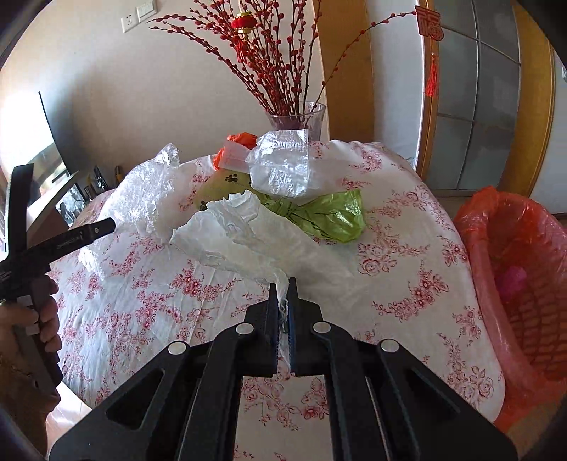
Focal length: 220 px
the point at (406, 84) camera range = 528 mm
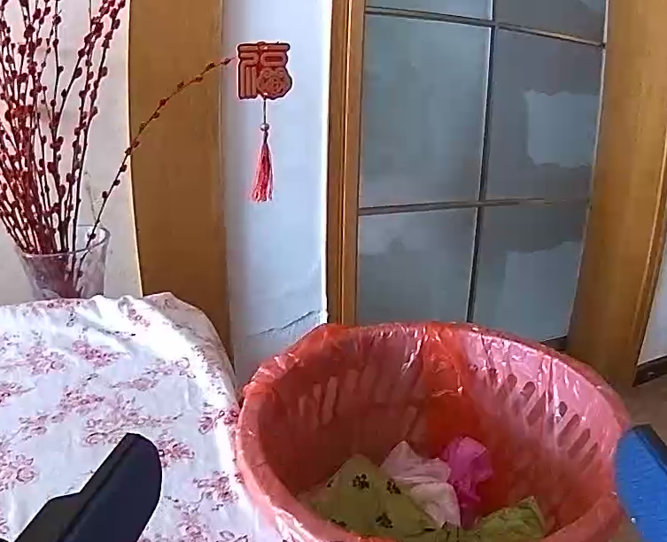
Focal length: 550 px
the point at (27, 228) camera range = 624 mm
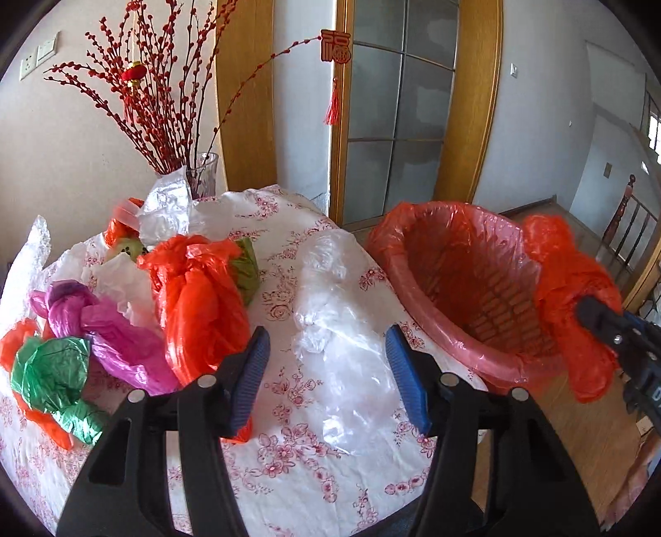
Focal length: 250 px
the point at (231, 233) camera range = 289 mm
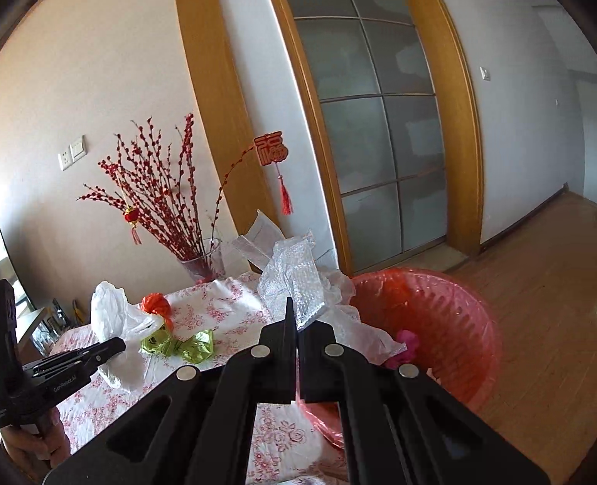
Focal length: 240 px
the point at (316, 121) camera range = 785 mm
